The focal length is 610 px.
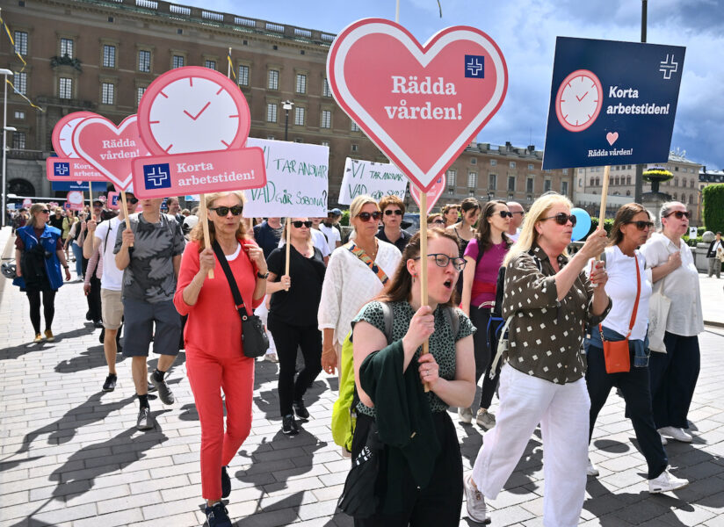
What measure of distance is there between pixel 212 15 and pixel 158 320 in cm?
6537

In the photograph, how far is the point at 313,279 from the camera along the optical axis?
5.28m

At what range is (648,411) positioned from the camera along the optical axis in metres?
3.86

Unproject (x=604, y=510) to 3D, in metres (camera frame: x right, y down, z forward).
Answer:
(1.47, 1.51, 3.69)

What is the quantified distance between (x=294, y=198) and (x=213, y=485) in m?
2.99

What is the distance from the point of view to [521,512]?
3.62 metres

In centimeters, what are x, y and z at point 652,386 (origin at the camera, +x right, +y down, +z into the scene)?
(239, 102, 499)

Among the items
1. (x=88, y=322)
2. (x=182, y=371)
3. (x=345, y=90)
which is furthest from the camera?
(x=88, y=322)

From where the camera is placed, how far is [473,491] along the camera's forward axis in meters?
3.54

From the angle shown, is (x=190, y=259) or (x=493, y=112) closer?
(x=493, y=112)

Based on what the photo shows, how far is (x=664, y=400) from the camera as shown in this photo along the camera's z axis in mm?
5027

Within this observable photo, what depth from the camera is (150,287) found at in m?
5.12

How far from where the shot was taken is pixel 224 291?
3.53 metres

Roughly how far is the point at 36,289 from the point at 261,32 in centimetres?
6183

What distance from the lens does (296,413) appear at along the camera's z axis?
17.6 ft

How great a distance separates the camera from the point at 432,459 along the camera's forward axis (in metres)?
2.21

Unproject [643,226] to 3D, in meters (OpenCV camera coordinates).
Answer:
(1.89, -0.25, 4.07)

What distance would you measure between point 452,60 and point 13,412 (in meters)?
4.91

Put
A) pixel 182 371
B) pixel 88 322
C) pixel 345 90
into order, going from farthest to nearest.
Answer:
pixel 88 322 > pixel 182 371 > pixel 345 90

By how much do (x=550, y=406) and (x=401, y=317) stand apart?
1.39 metres

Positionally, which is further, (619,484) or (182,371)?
(182,371)

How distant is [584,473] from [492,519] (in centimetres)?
67

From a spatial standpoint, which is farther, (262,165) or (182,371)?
(182,371)
